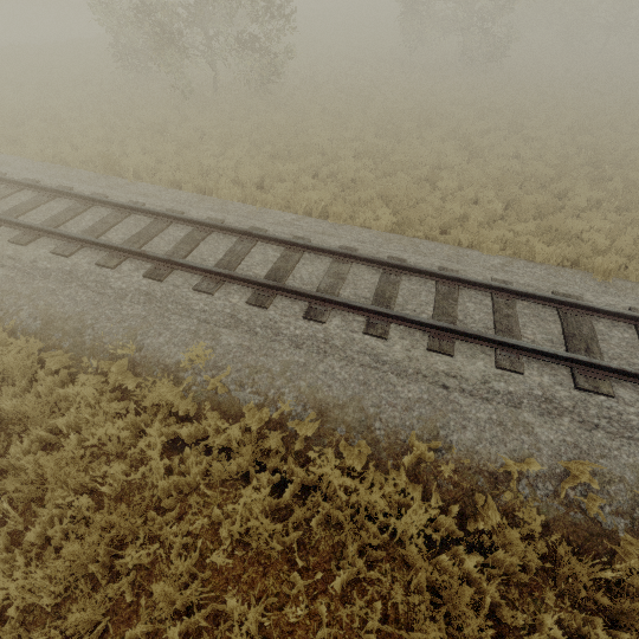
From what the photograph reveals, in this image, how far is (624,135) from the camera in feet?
56.4

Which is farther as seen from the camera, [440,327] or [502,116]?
[502,116]

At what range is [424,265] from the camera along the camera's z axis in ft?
26.5

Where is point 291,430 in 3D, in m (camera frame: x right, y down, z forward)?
(-0.41, 1.61, 5.54)

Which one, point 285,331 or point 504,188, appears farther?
point 504,188

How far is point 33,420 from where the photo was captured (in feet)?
17.5

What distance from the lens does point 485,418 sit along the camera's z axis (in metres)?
5.54

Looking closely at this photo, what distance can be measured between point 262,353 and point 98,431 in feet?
8.20

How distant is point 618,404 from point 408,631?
435 centimetres

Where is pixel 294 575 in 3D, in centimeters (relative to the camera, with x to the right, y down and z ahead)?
(-29, 289, 430)

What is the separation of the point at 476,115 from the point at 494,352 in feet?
55.1

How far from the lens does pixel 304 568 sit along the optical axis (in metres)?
4.52

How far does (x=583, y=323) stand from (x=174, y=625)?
7.64 metres

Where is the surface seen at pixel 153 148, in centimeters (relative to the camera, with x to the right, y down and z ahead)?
(-584, -600, 1317)

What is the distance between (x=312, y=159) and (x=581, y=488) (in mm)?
12009

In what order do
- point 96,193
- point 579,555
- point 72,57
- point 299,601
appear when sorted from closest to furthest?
point 299,601
point 579,555
point 96,193
point 72,57

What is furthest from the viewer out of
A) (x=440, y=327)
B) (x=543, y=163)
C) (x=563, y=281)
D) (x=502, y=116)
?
(x=502, y=116)

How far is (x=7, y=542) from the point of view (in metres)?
4.35

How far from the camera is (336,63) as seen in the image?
26.0 metres

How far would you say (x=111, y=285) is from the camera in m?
7.08

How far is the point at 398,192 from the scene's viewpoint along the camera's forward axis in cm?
1082

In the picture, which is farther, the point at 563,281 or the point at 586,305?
the point at 563,281
